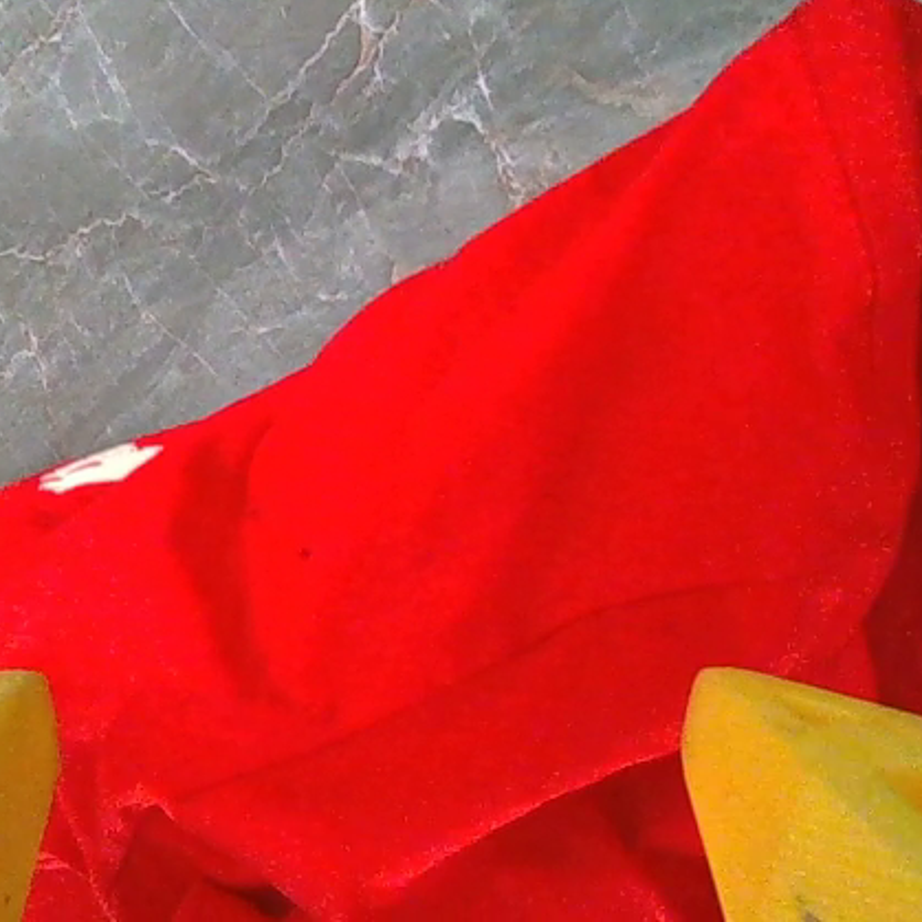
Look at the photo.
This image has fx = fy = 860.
Could you estimate how far the red t-shirt at pixel 575,485 is from the fingertips of the gripper? Reply in plain English.
Answer: The Euclidean distance from the gripper fingertips to the red t-shirt at pixel 575,485 is 6 cm.
